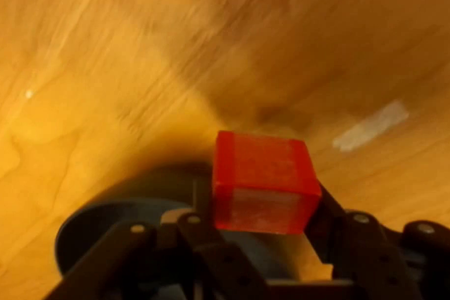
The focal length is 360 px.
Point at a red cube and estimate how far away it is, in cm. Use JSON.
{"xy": [266, 166], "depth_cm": 15.7}
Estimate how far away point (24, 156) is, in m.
0.29
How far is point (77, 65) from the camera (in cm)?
23.0
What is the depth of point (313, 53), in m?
0.19
